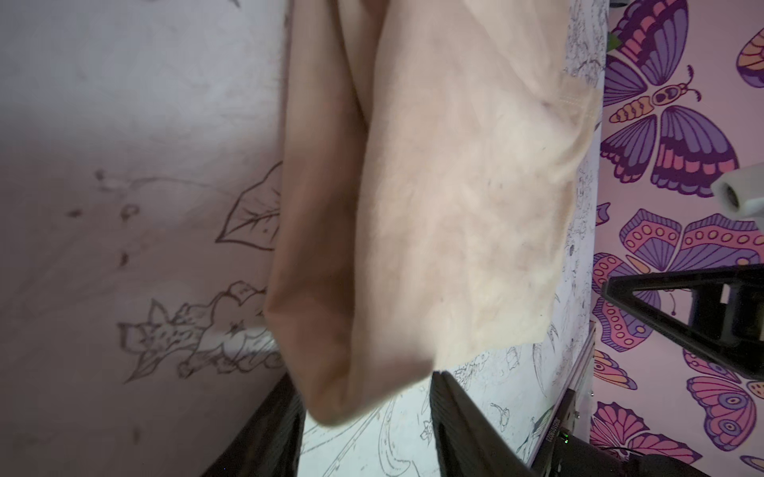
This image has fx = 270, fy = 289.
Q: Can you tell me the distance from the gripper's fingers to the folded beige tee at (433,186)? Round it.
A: ~3 in
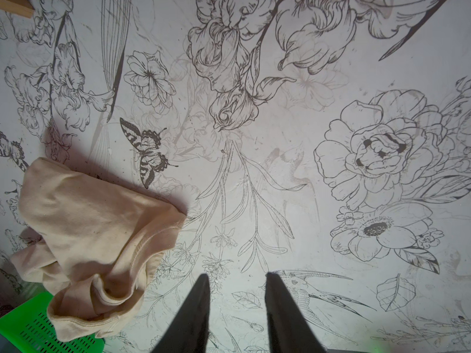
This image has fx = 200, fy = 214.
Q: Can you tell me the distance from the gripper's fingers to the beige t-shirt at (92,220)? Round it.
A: ~10 in
